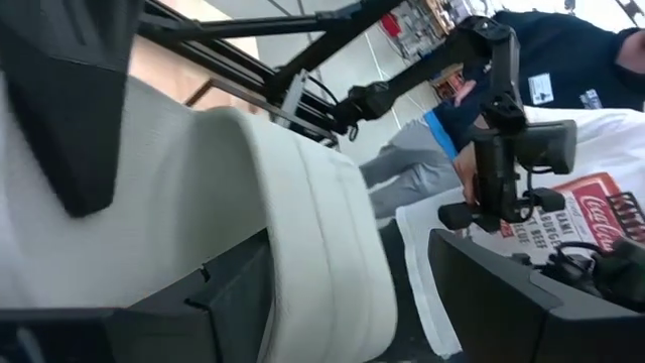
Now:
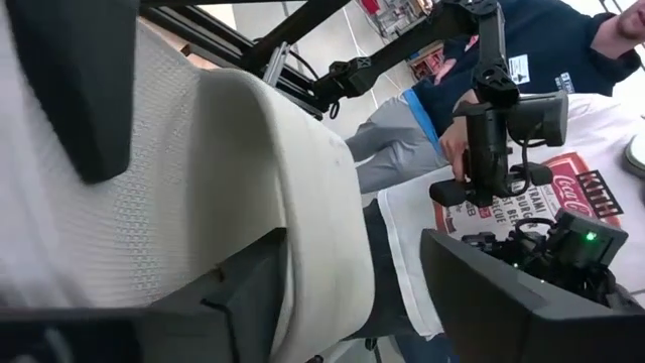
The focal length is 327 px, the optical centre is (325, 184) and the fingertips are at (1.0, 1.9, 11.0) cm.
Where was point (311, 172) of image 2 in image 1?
[301, 188]
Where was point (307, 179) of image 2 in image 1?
[294, 194]
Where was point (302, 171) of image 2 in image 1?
[288, 188]
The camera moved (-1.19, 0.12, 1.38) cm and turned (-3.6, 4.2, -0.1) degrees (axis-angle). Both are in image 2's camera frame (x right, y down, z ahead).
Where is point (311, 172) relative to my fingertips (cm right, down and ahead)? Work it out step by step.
Same point in image 1: (301, 188)
Lens distortion: small
With the camera's turn undone = (301, 188) rotated by (3.6, -4.2, 0.1) degrees = (277, 167)
Shift in x = 277 - 311 = -34 px
Pixels from centre = 277 - 325 = -48 px
Depth = (focal length * move right - pixels from centre * move ahead) / shift = (327 * (-1.19) - (-48) * 1.38) / (-34) = (-389.13 - (-66.24)) / (-34) = -322.89 / (-34) = 9.5 cm
Right of the camera = (x - centre x) * depth / focal length = (311 - 325) * 9.5 / 327 = -0.4 cm
Down from the camera = (y - centre y) * depth / focal length = (172 - 184) * 9.5 / 327 = -0.3 cm
From the fingertips = (right, down, depth) - fingertips = (-0.4, -0.3, 9.5) - (1.0, 1.9, 11.0) = (-1.4, -2.2, -1.5) cm
Between the fingers? no
